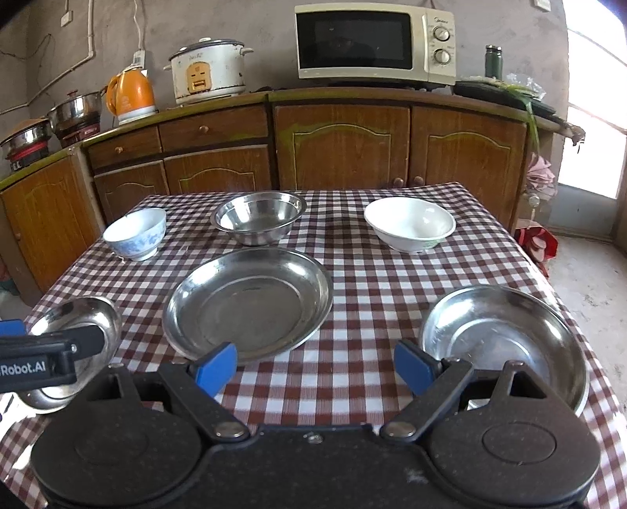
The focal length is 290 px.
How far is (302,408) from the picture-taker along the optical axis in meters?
0.246

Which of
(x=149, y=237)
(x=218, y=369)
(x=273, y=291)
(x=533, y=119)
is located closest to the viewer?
(x=218, y=369)

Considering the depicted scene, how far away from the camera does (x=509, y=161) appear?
2.218ft

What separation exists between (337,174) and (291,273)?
1.624ft

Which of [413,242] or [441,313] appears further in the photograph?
[413,242]

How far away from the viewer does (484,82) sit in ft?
2.131

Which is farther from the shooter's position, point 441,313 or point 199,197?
point 199,197

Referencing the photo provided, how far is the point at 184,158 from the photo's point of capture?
0.810 meters

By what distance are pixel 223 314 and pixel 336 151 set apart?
1.912ft

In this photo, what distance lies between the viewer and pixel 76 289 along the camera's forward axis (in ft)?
1.309

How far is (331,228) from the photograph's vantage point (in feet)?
1.704

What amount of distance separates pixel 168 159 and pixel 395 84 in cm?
75.0

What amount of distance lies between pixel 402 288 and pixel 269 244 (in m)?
0.229

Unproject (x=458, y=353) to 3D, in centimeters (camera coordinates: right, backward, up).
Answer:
(15.5, -28.1, -8.6)

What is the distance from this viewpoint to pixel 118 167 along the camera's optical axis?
0.834 meters

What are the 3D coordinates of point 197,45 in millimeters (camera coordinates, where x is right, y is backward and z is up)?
(-386, -677, 753)

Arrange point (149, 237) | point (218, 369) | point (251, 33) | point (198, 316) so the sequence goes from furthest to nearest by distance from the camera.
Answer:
point (251, 33), point (149, 237), point (198, 316), point (218, 369)

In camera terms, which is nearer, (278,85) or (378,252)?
(378,252)

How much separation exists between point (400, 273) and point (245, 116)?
0.636 metres

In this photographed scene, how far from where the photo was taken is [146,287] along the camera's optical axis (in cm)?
40.8

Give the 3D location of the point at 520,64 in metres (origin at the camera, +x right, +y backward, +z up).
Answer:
(0.933, -0.800, 0.952)

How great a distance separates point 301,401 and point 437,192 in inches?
23.74

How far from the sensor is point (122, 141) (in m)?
0.775
